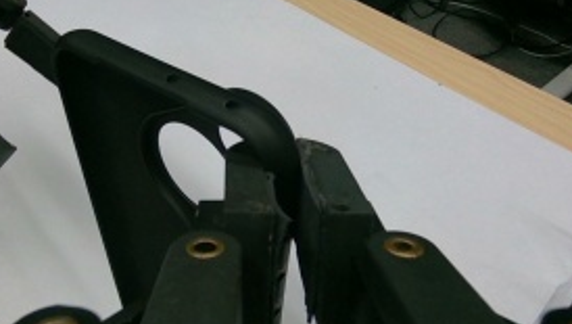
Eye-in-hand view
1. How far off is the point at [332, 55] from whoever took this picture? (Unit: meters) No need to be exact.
Approximately 0.45 meters.
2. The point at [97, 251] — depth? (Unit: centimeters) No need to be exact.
28 centimeters, roughly.
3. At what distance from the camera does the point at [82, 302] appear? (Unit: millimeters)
Somewhere near 255 millimeters.
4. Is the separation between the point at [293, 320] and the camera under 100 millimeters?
no
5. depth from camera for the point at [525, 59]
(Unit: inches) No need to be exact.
About 65 inches.
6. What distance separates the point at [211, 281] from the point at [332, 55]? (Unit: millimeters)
About 407 millimeters apart.
